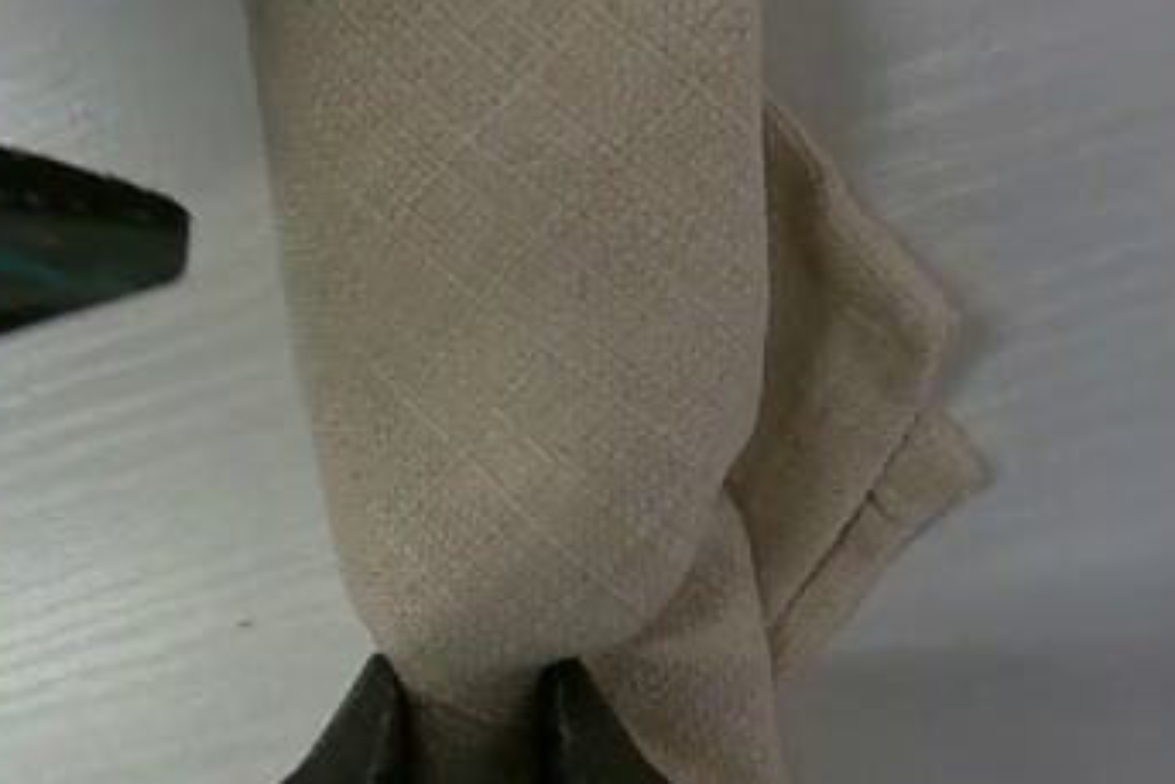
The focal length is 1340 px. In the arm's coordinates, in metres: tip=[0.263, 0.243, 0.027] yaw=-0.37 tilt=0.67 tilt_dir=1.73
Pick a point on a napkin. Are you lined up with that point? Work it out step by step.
Napkin: pixel (505, 114)
Where the gripper would land if lowered vertically: (546, 609)
Gap right in the picture ~ 0.009 m (as if seen from straight overhead; perspective puts the point's pixel left of the landing spot)
Gap up in the picture ~ 0.062 m
Picture right, in the arm's axes = (cos(yaw), sin(yaw)) = (cos(-0.37), sin(-0.37)) = (0.932, -0.362)
Picture up, in the arm's axes = (-sin(yaw), cos(yaw)) = (0.362, 0.932)
Move = gap right * picture right + gap up * picture up = 0.009 * (0.932, -0.362) + 0.062 * (0.362, 0.932) = (0.031, 0.055) m
Goal = tip + move = (0.263, 0.243) + (0.031, 0.055) = (0.294, 0.298) m
Length of the move = sqrt(0.031**2 + 0.055**2) = 0.063 m
Lined up (within 0.02 m)? 0.063 >= 0.02, so no
